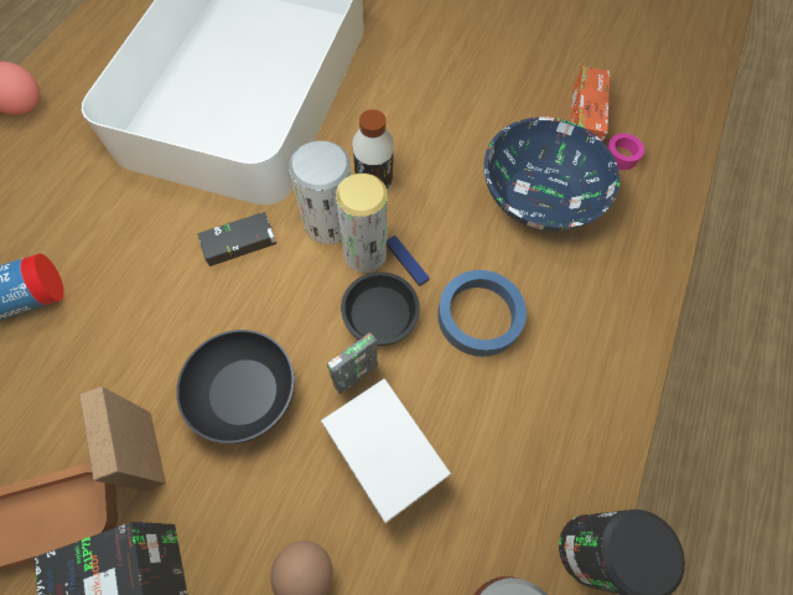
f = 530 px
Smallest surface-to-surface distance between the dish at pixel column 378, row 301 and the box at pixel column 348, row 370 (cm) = 1
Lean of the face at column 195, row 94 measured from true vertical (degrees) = 90
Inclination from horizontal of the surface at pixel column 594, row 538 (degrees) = 90
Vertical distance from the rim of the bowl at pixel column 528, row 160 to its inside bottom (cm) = 5
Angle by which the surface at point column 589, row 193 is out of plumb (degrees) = 41
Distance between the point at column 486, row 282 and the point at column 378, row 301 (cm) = 13
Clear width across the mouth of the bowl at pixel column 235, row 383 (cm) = 12
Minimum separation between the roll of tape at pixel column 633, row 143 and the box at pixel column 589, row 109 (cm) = 1
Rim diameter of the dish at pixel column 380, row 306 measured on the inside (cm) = 8
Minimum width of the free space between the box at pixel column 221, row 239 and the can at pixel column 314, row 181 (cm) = 4
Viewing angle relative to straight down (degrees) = 24
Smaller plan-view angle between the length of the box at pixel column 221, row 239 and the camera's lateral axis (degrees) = 23
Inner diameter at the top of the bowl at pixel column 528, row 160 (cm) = 16
